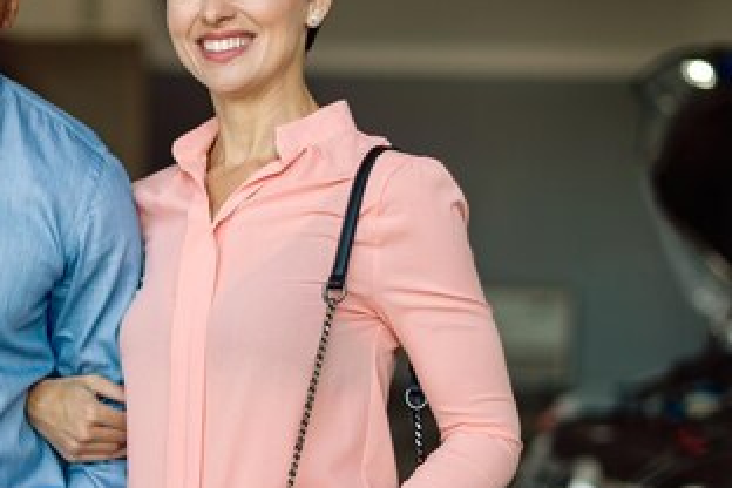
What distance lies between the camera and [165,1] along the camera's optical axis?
69.2 inches

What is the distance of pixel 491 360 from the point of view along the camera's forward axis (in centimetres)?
166

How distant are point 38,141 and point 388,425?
1.57 ft

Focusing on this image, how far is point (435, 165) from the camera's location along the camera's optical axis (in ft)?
5.53

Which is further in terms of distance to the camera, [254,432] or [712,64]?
[712,64]

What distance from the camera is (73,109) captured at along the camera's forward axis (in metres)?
7.15

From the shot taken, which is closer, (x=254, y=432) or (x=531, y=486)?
(x=254, y=432)

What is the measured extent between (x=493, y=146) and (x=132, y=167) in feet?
13.0

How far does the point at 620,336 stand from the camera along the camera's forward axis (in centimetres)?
1073

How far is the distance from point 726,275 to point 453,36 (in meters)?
5.72

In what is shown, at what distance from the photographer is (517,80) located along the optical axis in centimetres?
1073

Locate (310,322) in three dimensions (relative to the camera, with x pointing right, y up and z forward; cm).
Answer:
(-5, -7, 164)

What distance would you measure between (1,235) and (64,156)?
0.40 feet

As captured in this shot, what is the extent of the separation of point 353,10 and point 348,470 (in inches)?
362

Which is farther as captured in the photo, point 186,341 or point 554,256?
point 554,256

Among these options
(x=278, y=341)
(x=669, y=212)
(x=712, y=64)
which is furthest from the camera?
(x=669, y=212)

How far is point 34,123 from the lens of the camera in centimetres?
187

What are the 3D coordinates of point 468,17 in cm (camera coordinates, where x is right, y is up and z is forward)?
(61, 137, 1076)

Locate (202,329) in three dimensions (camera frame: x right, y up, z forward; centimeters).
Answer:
(-15, -8, 165)

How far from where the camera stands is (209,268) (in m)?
1.67

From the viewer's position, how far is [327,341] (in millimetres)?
1626

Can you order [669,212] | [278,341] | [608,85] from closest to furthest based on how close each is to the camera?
[278,341] < [669,212] < [608,85]

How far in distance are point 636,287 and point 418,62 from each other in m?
1.88
